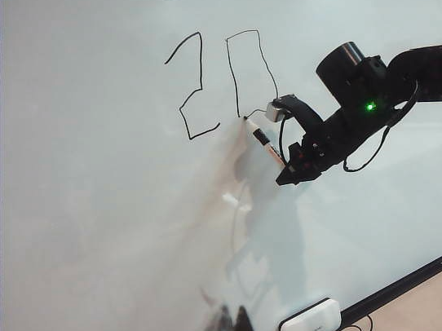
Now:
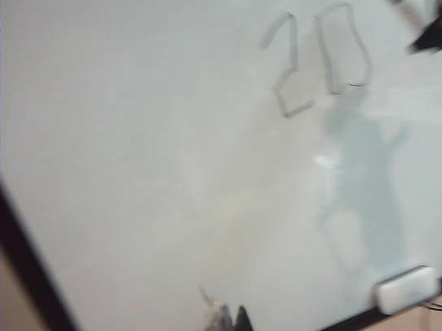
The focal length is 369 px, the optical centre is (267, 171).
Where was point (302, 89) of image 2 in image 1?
[209, 110]
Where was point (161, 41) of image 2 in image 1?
[43, 39]
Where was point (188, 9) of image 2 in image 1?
[80, 8]
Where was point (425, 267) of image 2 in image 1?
[329, 299]
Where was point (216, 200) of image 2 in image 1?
[102, 231]
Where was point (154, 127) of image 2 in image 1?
[25, 140]
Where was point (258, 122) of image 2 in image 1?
[157, 142]
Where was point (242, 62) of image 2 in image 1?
[142, 74]
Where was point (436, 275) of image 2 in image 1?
[339, 308]
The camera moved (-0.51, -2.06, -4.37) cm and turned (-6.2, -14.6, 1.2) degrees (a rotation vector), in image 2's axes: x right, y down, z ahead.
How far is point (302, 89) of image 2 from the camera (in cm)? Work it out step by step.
In image 1: (209, 110)
Lens distortion: small
Without the rotation = (209, 110) rotated by (6.2, 14.6, -1.2) degrees = (302, 69)
Shift in y = 69 − 89 = -20 px
Pixels from centre = 69 − 171 = -102 px
Depth = (focal length × move down − pixels from centre × move ahead) ÷ shift = (369 × (-2.06) − (-102) × (-4.37)) ÷ (-20) = (-760.14 − 445.74) ÷ (-20) = -1205.88 ÷ (-20) = 60.3 cm
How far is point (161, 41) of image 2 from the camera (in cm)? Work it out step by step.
In image 1: (43, 39)
Lens distortion: small
Without the rotation = (43, 39) rotated by (6.2, 14.6, -1.2) degrees = (147, 13)
Shift in y = 13 − 41 = -28 px
Pixels from centre = 13 − 171 = -158 px
Depth = (focal length × move down − pixels from centre × move ahead) ÷ shift = (369 × (-2.06) − (-158) × (-4.37)) ÷ (-28) = (-760.14 − 690.46) ÷ (-28) = -1450.6 ÷ (-28) = 51.8 cm
